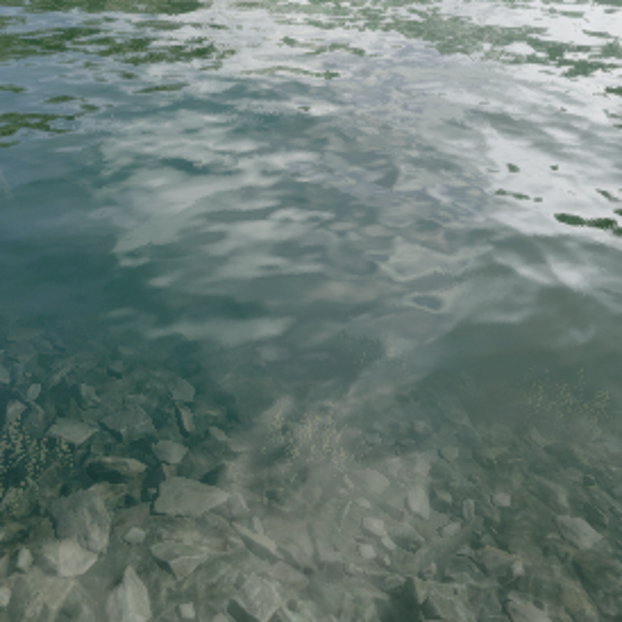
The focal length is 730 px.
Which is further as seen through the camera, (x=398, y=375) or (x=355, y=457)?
(x=398, y=375)

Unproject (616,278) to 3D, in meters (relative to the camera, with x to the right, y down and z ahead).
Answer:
(1.66, -0.23, 4.30)

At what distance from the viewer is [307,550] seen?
2.55m

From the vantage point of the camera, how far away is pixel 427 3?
29.8 feet

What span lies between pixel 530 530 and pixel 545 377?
2.79 ft

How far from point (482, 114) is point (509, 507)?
420cm

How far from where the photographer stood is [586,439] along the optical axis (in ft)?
10.5

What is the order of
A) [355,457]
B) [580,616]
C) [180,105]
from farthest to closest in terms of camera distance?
1. [180,105]
2. [355,457]
3. [580,616]

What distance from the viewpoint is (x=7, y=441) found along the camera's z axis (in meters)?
2.63

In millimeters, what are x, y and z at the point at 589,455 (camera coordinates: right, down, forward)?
(1059, 523, 3126)

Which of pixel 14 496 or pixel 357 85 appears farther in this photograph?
pixel 357 85

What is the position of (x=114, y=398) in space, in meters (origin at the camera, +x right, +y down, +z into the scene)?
(-0.78, 0.32, 2.85)

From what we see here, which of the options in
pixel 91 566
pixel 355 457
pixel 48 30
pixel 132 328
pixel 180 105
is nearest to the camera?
pixel 91 566

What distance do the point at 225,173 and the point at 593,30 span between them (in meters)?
6.30

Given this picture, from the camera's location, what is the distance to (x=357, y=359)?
335 centimetres

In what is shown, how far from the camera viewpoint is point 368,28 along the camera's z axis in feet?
25.0

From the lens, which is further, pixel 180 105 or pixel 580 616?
pixel 180 105

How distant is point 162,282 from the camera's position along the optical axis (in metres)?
3.54

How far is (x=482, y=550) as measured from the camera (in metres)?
2.66

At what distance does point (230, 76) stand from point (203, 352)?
356cm

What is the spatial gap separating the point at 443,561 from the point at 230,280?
5.26 feet

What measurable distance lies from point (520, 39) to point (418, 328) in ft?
19.5

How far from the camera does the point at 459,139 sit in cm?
570
